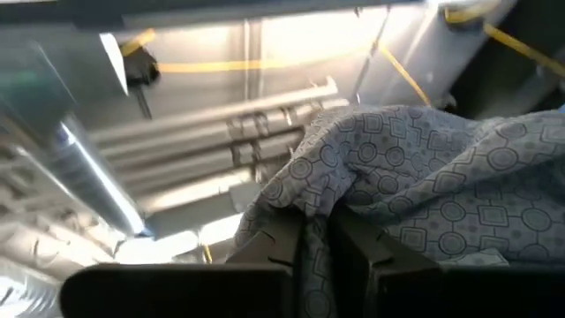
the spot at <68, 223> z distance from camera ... 297.3 cm
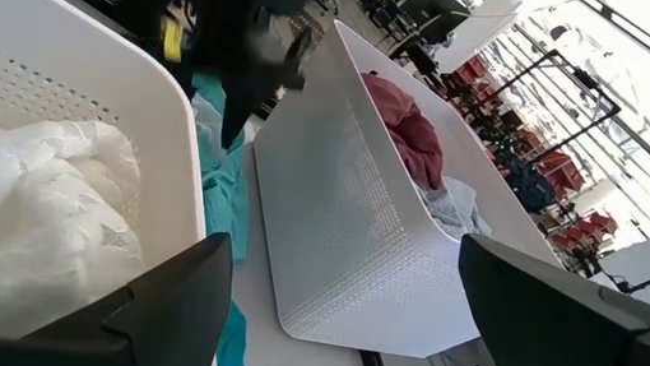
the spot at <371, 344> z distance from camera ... 50.2 cm
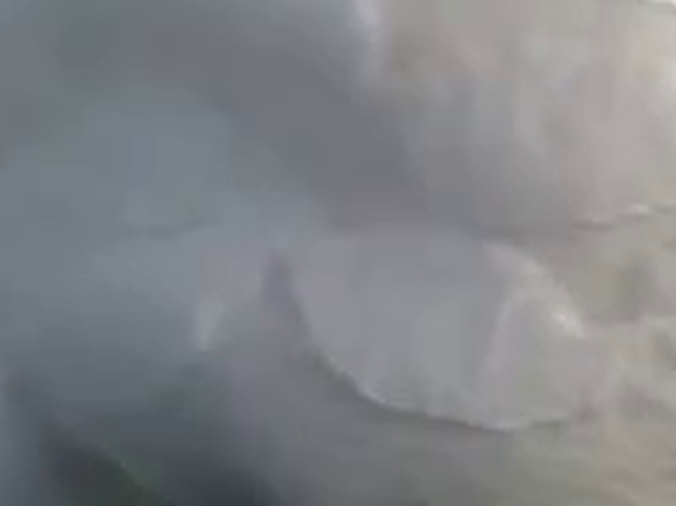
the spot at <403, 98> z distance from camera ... 6.5 cm
